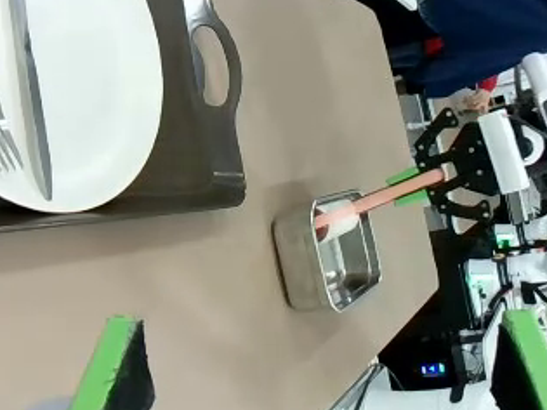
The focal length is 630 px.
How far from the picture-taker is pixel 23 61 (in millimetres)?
396

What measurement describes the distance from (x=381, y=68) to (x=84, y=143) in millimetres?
862

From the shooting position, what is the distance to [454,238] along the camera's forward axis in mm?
2045

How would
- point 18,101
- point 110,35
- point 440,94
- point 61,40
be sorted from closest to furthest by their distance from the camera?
point 18,101 < point 61,40 < point 110,35 < point 440,94

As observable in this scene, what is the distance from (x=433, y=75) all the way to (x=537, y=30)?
373 mm

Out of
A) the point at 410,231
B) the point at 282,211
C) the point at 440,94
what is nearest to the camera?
the point at 282,211

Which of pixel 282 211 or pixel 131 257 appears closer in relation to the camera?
pixel 131 257

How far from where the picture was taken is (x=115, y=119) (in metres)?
0.472

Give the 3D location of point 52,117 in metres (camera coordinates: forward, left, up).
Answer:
(0.419, 0.154, 0.059)

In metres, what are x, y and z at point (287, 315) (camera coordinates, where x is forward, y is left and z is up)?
(0.684, -0.014, -0.121)

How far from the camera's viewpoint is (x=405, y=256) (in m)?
1.090

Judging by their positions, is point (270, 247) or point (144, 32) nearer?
point (144, 32)

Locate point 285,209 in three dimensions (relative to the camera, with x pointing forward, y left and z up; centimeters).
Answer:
(73.1, -1.4, -0.5)

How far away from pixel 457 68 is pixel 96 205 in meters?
1.718

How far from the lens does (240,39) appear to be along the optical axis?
0.710m

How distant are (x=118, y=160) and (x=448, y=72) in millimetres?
1690

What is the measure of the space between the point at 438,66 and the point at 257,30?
1357 mm

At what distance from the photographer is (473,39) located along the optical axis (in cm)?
190.3

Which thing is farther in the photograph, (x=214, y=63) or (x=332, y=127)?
(x=332, y=127)

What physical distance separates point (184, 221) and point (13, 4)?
9.64 inches

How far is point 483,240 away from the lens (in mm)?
2464

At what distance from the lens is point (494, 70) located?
75.93 inches

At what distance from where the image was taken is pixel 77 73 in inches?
17.60
